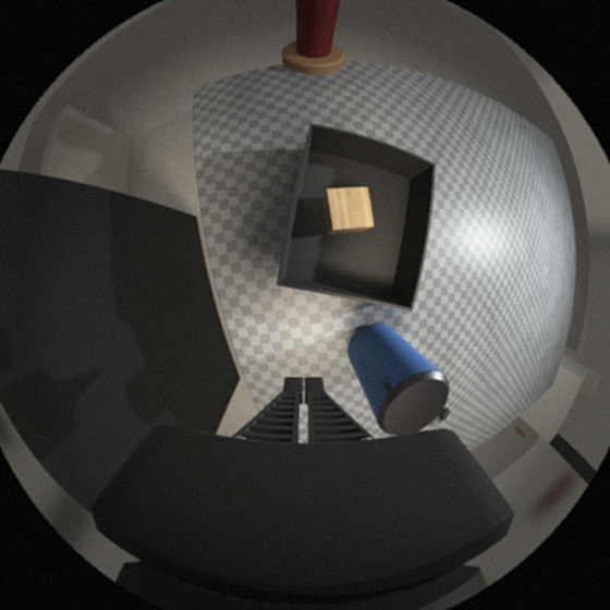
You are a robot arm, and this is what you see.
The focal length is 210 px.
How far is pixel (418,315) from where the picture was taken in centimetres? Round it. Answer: 24
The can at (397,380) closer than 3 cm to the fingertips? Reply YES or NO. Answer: NO.
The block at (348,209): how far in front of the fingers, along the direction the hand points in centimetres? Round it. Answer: 8
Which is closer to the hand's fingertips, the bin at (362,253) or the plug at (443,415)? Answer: bin
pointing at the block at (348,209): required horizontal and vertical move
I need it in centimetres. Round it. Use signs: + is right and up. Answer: 4, 12
